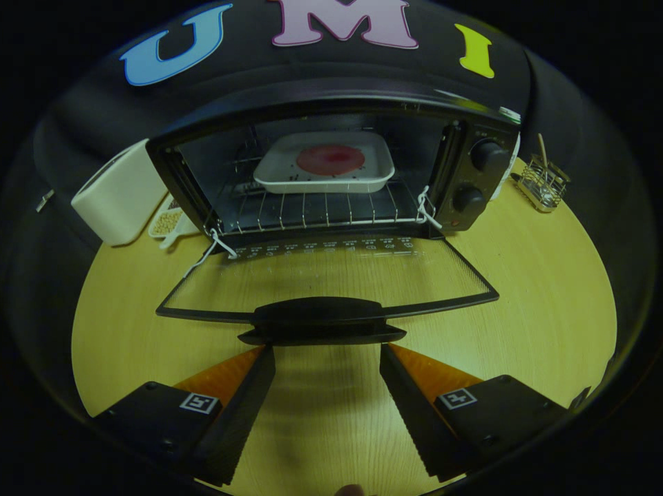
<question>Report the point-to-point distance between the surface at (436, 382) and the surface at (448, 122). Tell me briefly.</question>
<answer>Close to 223 millimetres.</answer>
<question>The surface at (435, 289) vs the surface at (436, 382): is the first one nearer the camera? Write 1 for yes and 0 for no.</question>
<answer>0</answer>
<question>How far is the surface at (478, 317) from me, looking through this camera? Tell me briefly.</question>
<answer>210 millimetres.</answer>
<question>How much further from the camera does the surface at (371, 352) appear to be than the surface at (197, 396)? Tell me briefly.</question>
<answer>139 millimetres.</answer>
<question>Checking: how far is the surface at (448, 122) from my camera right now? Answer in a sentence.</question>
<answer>It's 153 millimetres away.</answer>
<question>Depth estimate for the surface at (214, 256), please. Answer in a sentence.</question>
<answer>It's 287 millimetres away.</answer>
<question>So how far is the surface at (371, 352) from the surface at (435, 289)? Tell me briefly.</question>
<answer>Roughly 109 millimetres.</answer>
